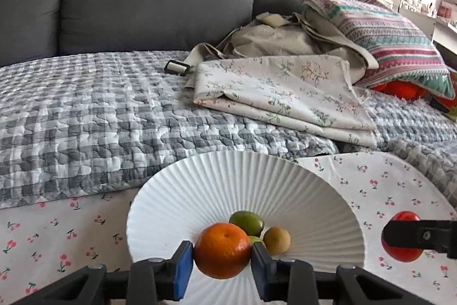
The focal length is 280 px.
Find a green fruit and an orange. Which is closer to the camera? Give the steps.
Green fruit: at (254, 222), depth ~ 25.5 cm
Orange: at (222, 247), depth ~ 14.3 cm
Comparison: 14.3 < 25.5
Closer to the camera: orange
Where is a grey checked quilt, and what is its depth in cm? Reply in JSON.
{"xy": [54, 128], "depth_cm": 29.3}
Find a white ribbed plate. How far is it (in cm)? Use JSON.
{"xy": [196, 193], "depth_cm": 28.6}
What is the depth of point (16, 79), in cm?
45.7
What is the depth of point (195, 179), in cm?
29.5
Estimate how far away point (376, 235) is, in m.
0.29
